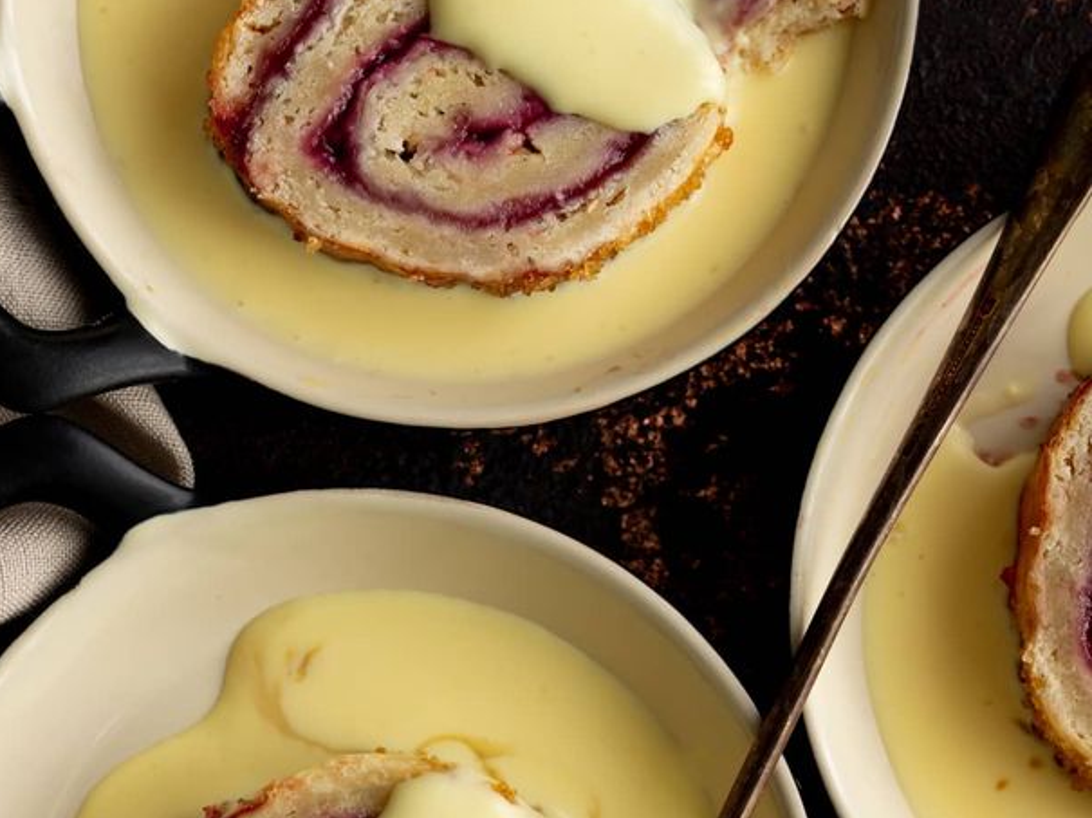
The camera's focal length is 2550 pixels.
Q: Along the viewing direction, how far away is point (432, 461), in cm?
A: 44 cm.
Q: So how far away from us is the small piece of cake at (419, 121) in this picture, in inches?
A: 17 in.
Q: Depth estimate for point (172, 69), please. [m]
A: 0.42 m.
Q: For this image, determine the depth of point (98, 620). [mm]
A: 423 mm.
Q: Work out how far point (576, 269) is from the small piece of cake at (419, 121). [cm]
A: 4 cm.
